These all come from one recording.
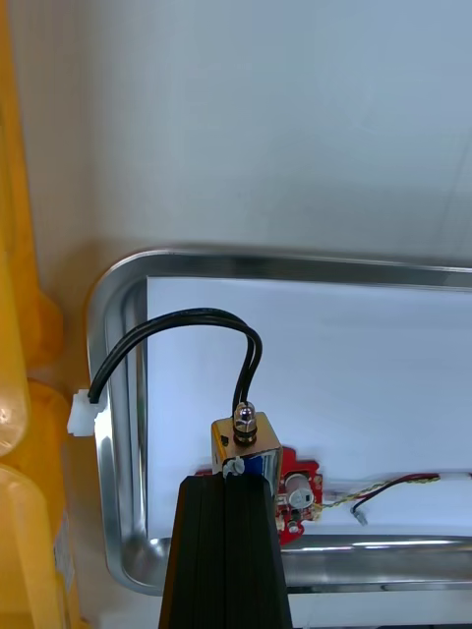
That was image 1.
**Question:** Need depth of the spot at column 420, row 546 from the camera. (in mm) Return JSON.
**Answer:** {"value_mm": 307}

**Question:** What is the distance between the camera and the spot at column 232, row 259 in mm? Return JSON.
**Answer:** {"value_mm": 172}

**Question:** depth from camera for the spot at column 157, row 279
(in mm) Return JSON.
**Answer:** {"value_mm": 202}

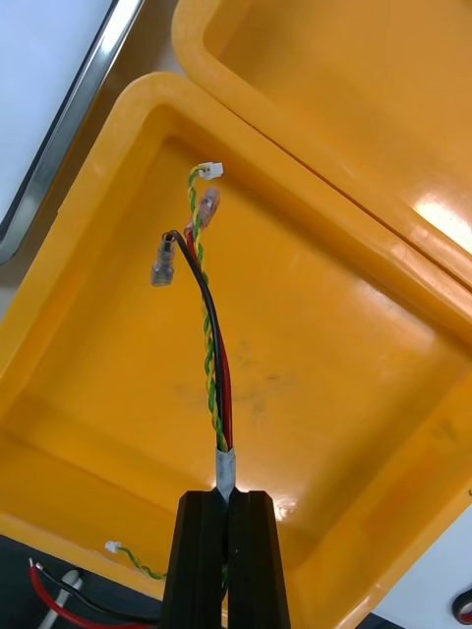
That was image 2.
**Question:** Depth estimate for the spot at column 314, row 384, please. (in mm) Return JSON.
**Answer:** {"value_mm": 318}

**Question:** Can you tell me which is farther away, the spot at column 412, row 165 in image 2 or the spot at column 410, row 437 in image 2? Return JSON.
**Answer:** {"value": "spot at column 410, row 437 in image 2"}

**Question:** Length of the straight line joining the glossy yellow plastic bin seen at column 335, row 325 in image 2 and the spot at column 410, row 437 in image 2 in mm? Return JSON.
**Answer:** {"value_mm": 132}

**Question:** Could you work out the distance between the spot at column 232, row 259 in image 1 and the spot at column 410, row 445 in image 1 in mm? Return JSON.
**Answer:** {"value_mm": 197}

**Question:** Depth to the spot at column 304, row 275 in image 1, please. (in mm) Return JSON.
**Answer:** {"value_mm": 178}

